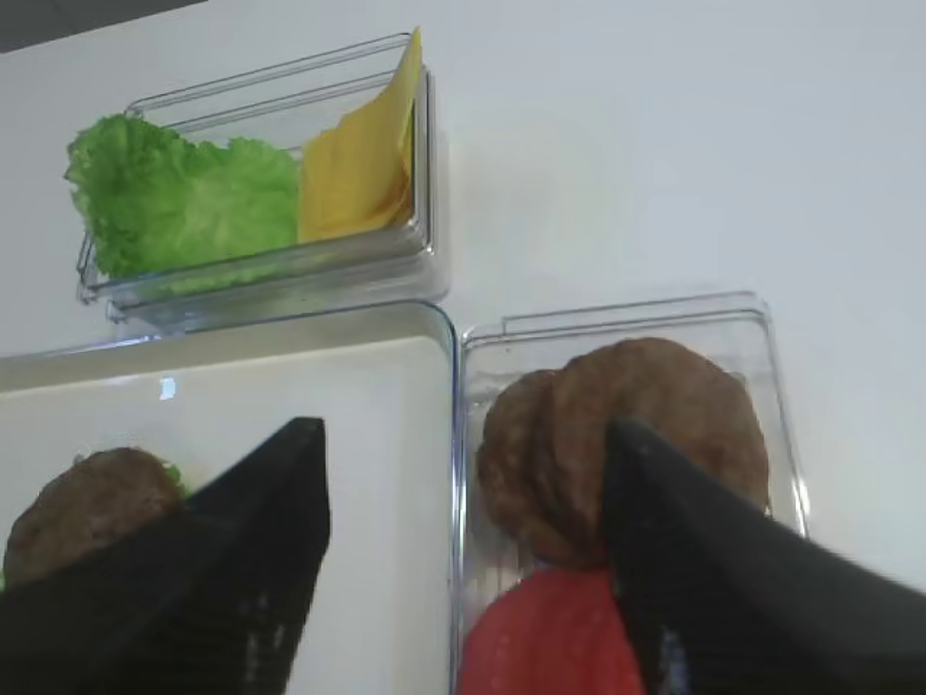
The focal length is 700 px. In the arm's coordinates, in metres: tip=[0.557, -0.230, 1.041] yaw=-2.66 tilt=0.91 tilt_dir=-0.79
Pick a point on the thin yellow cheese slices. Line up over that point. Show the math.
Thin yellow cheese slices: pixel (362, 151)
Going straight down, the gripper lands at: (637, 603)
Gap right in the image ≈ -0.121 m
Gap up in the image ≈ 0.238 m
Image right, in the arm's axes = (cos(yaw), sin(yaw)) = (cos(-2.66), sin(-2.66)) = (-0.886, -0.463)
Image up, in the arm's axes = (-sin(yaw), cos(yaw)) = (0.463, -0.886)
Move = gap right × image right + gap up × image up = -0.121 × (-0.886, -0.463) + 0.238 × (0.463, -0.886) = (0.217, -0.155) m
New position = tip + move = (0.557, -0.230) + (0.217, -0.155) = (0.774, -0.385) m
Distance to move = √(0.217² + (-0.155)²) = 0.267 m
Lined up before the move (within 0.02 m)? 0.267 ≥ 0.02, so no
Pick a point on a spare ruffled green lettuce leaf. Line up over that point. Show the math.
Spare ruffled green lettuce leaf: pixel (180, 196)
Going straight down, the gripper lands at: (637, 603)
Gap right in the image ≈ -0.241 m
Gap up in the image ≈ 0.233 m
Image right, in the arm's axes = (cos(yaw), sin(yaw)) = (cos(-2.66), sin(-2.66)) = (-0.886, -0.463)
Image up, in the arm's axes = (-sin(yaw), cos(yaw)) = (0.463, -0.886)
Move = gap right × image right + gap up × image up = -0.241 × (-0.886, -0.463) + 0.233 × (0.463, -0.886) = (0.321, -0.095) m
New position = tip + move = (0.557, -0.230) + (0.321, -0.095) = (0.878, -0.325) m
Distance to move = √(0.321² + (-0.095)²) = 0.335 m
Lined up before the move (within 0.02 m)? 0.335 ≥ 0.02, so no
